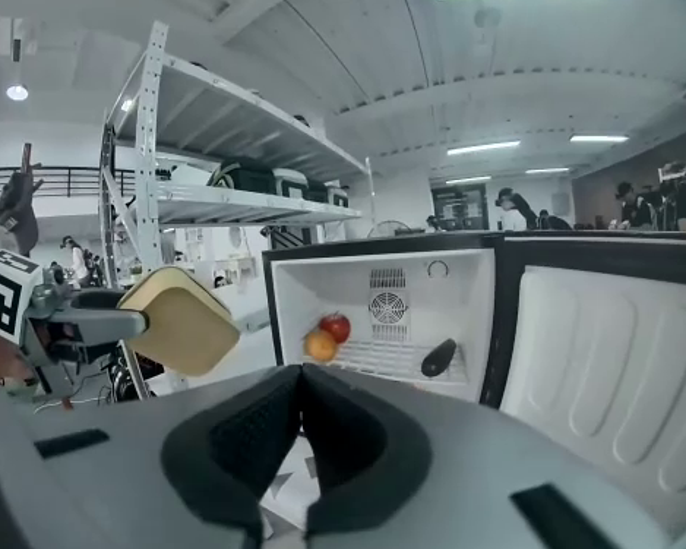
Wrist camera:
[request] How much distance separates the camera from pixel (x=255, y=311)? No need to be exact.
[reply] 74 centimeters
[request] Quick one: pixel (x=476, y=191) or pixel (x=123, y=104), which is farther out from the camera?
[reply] pixel (x=476, y=191)
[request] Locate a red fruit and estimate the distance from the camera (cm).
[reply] (x=338, y=325), 56 centimeters
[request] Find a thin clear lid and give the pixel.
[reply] not found
